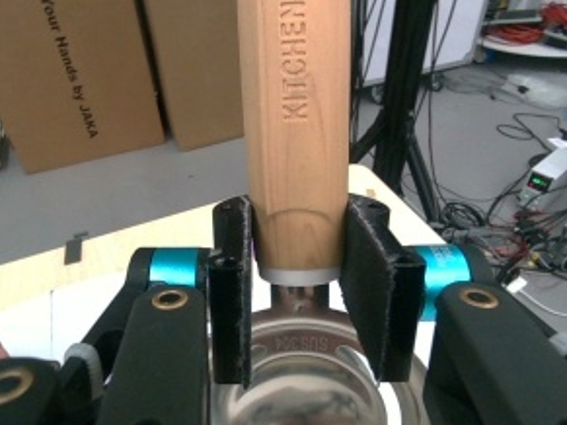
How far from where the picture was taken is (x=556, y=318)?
4.027ft

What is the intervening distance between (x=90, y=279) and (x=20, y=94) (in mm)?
1430

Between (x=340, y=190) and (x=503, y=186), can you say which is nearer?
(x=340, y=190)

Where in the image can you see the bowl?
(299, 414)

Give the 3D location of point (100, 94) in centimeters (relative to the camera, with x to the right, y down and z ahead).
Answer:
(-74.7, -48.1, 167.7)

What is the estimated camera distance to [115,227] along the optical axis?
5.003 ft

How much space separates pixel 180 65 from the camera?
1.67 m

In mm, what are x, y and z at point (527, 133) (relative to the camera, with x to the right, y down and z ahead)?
(1080, -351, 1961)

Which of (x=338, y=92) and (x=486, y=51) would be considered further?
(x=486, y=51)

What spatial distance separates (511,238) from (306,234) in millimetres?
1524

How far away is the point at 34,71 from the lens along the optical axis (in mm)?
1526

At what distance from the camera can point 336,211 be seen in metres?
0.11

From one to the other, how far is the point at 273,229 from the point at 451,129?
82.54 inches

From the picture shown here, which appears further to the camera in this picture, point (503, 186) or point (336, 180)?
point (503, 186)

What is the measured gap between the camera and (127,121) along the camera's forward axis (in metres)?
1.79

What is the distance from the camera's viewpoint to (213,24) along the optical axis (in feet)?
5.34

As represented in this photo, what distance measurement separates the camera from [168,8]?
152.8 centimetres

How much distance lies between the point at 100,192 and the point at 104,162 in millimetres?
209
